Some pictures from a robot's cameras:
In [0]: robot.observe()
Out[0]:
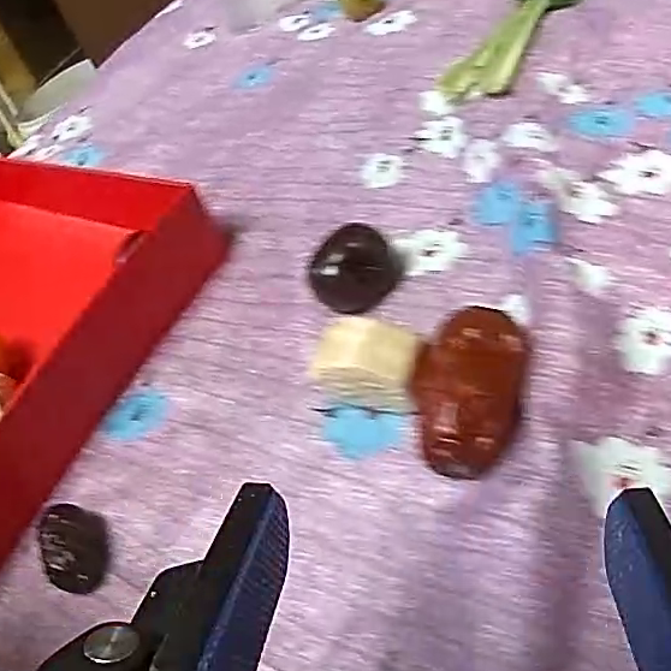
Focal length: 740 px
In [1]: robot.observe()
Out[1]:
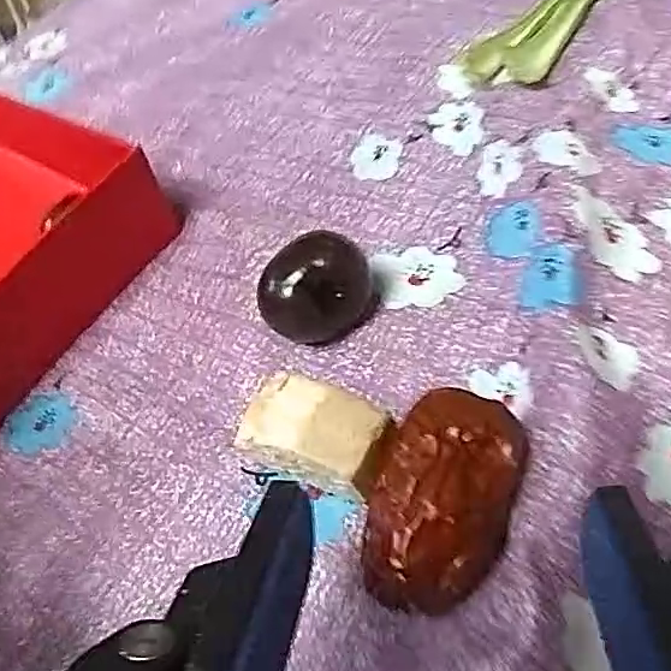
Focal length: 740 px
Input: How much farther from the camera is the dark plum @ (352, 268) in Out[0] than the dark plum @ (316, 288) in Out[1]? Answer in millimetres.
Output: 51
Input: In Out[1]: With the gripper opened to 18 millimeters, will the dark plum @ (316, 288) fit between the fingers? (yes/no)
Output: no
